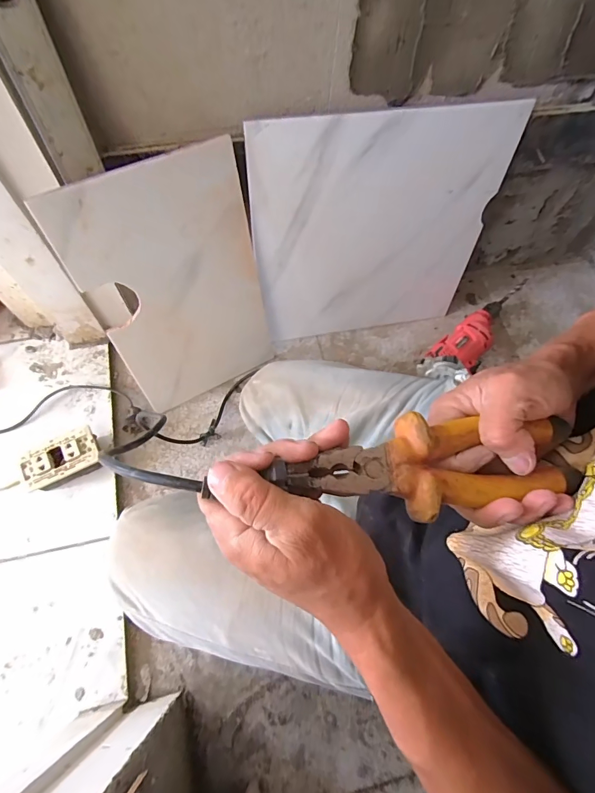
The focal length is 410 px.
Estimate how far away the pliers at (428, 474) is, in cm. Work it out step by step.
Opposite edges: (288, 476), (567, 476)
Actual span across the view ≈ 17.6 cm
Span in the image = 567 - 288 = 279 px
Distance = focal length · actual span / span in the image = 410 · 17.6 / 279 = 25.9 cm
